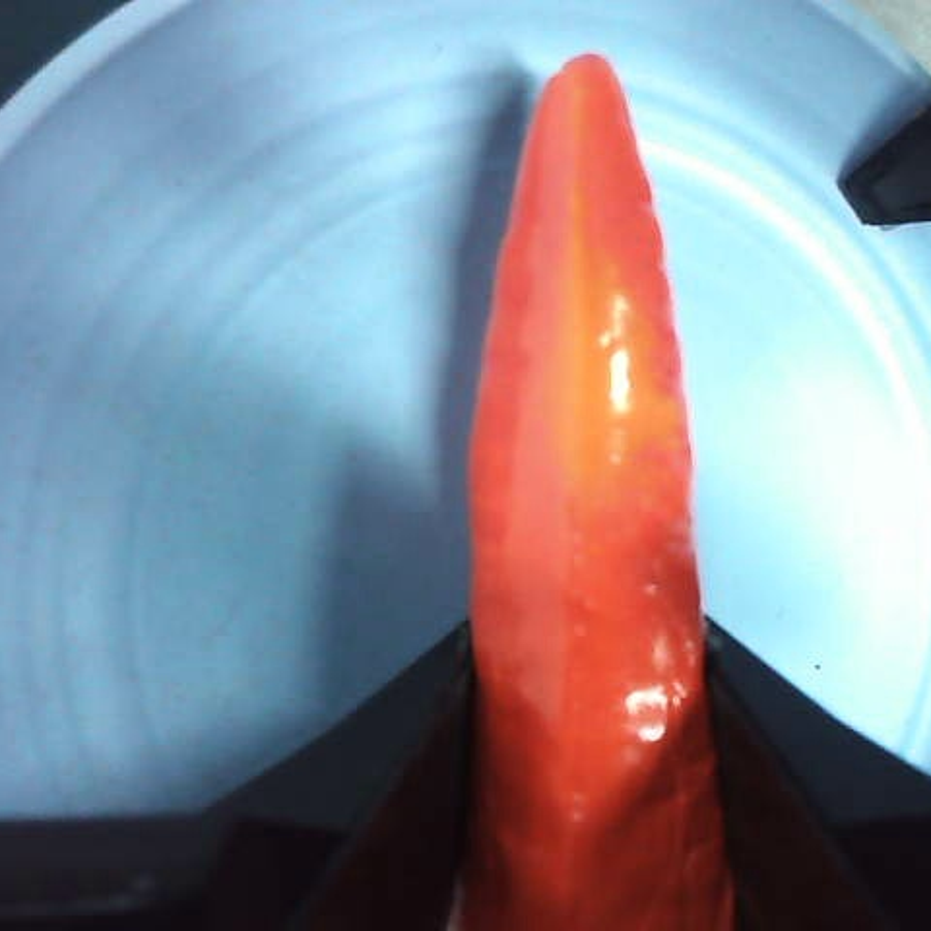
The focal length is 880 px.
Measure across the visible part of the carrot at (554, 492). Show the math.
Physical size: about 2.9 cm
Endpoints: (472, 492), (691, 492)
Size in pixels = 691 - 472 = 219 px
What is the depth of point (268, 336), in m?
0.141
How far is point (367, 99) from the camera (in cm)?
14.0
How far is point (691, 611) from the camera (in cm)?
11.0
